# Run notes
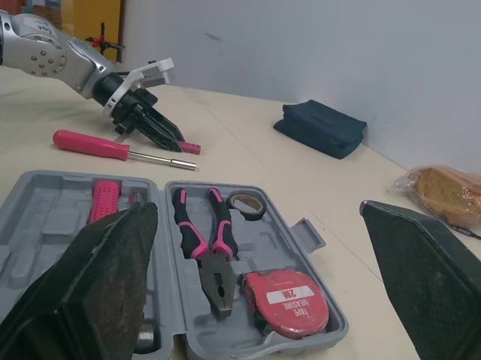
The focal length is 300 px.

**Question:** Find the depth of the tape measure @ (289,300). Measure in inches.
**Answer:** 8.7in.

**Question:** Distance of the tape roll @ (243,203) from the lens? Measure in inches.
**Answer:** 13.4in.

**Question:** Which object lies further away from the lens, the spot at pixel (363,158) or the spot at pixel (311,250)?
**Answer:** The spot at pixel (363,158).

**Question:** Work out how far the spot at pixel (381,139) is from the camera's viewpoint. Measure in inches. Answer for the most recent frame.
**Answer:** 29.6in.

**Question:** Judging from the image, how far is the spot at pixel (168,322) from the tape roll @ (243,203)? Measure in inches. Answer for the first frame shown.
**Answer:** 6.9in.

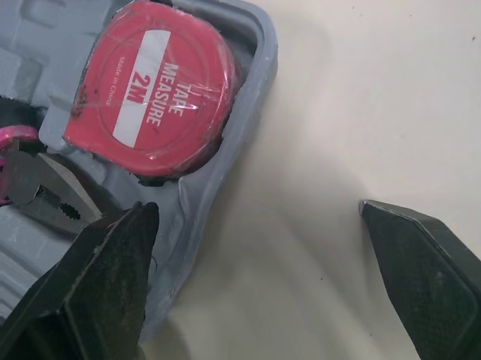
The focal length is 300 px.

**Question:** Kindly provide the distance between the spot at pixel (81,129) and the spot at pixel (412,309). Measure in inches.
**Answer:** 4.2in.

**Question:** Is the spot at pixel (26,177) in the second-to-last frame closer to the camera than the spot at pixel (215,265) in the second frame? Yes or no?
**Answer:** No.

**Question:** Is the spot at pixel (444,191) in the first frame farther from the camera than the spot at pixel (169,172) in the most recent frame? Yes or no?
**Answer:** Yes.

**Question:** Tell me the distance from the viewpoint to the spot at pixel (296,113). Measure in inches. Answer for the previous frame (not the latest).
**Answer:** 26.0in.

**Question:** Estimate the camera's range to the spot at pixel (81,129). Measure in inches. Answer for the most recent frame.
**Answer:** 3.7in.

